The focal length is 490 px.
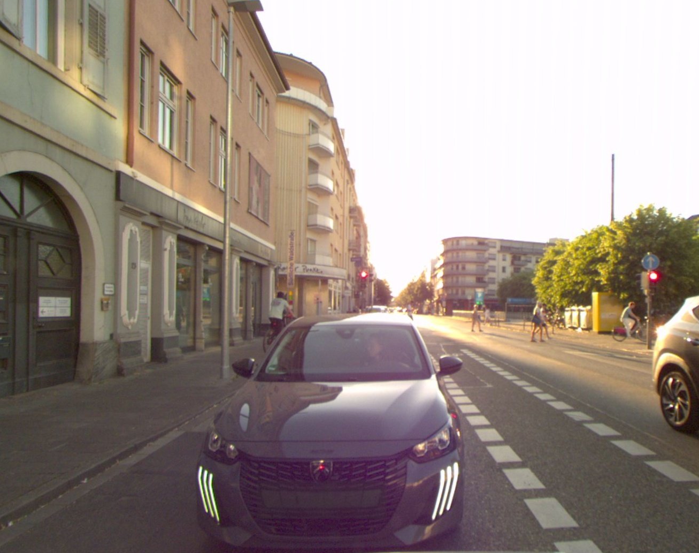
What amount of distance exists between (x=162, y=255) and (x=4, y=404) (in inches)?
187

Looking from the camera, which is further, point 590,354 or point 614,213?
point 614,213

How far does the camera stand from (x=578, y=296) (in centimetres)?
3377

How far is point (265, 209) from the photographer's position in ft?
66.8

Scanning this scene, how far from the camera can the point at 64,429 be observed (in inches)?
249

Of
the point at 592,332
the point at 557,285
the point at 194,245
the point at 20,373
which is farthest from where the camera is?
the point at 557,285

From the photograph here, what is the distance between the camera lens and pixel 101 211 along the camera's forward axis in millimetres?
9231

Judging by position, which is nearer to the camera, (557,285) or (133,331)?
(133,331)

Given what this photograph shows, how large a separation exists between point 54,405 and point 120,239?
328cm

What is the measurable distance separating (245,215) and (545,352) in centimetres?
1145

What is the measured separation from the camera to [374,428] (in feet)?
9.91

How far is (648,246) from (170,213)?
86.3 feet

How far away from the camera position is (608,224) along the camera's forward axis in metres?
30.1

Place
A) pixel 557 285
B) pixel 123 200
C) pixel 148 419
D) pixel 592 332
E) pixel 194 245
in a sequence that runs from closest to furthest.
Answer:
pixel 148 419
pixel 123 200
pixel 194 245
pixel 592 332
pixel 557 285

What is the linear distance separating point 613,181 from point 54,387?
3004cm

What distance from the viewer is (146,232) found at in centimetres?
1120

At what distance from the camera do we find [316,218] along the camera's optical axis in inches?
1509

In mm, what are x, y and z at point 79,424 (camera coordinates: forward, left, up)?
(6466, 3390, -1910)

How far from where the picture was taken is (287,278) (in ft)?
125

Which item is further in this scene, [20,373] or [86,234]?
[86,234]

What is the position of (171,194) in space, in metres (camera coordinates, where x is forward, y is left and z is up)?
(12.08, 4.06, 1.89)

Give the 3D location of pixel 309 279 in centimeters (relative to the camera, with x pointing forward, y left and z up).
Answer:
(4030, 294, -31)

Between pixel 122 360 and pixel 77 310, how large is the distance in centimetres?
125
